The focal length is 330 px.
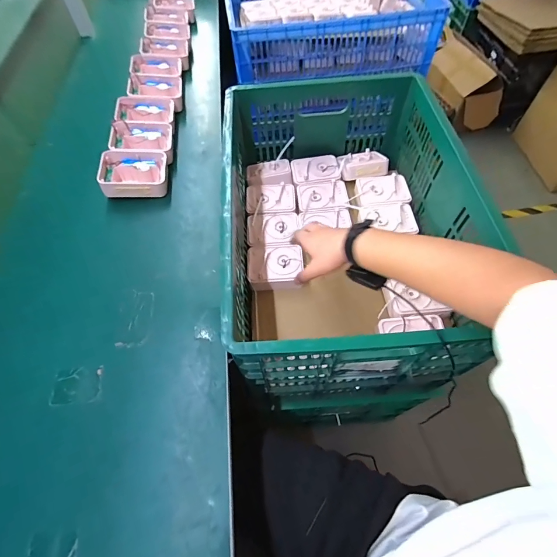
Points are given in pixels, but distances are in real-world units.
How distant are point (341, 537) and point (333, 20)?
4.142 feet

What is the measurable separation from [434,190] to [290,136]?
396 mm

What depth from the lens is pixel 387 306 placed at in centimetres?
68.8

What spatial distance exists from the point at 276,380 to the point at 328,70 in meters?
0.979

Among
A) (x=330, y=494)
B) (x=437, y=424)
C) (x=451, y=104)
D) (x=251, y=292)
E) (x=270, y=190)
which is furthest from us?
(x=451, y=104)

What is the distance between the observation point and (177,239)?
68.3 centimetres

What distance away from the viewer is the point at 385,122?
2.854 feet

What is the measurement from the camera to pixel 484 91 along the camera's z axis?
1616 mm

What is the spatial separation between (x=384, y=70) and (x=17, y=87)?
4.015ft

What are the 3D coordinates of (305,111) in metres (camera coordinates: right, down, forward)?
(0.068, -0.425, 0.840)

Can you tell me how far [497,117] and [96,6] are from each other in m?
1.879

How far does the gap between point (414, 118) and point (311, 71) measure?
444 millimetres

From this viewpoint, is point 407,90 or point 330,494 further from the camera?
point 407,90

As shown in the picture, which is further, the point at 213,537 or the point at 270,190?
the point at 270,190

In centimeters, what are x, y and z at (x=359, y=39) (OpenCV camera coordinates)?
(24.4, -72.1, 99.4)

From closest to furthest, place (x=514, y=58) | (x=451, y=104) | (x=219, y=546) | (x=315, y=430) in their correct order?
(x=219, y=546), (x=315, y=430), (x=514, y=58), (x=451, y=104)

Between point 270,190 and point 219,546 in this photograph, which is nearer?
point 219,546

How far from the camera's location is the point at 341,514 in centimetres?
52.5

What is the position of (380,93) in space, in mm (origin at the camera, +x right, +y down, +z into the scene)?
(252, -456, 814)

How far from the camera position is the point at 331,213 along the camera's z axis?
0.799 m

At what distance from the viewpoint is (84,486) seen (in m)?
0.478

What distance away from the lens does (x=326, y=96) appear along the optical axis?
2.680 feet

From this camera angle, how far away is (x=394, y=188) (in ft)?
2.707
